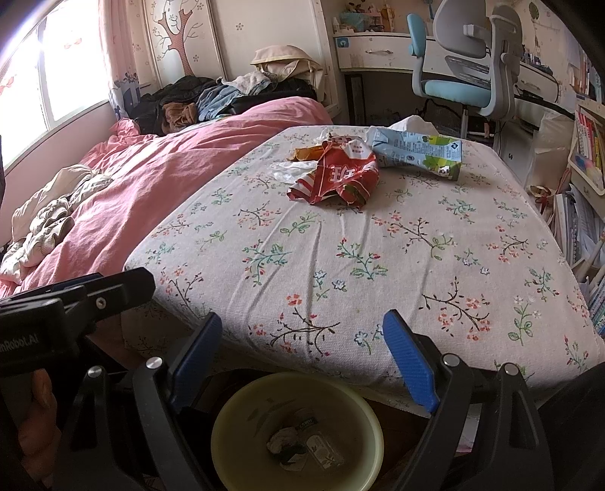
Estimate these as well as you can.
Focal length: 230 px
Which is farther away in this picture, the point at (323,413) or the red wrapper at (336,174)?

point at (323,413)

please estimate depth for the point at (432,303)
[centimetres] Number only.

13

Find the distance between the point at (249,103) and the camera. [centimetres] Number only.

73

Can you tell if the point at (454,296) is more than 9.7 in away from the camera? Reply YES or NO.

NO.

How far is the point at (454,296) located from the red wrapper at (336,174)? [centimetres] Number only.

19

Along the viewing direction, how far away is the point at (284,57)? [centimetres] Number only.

74

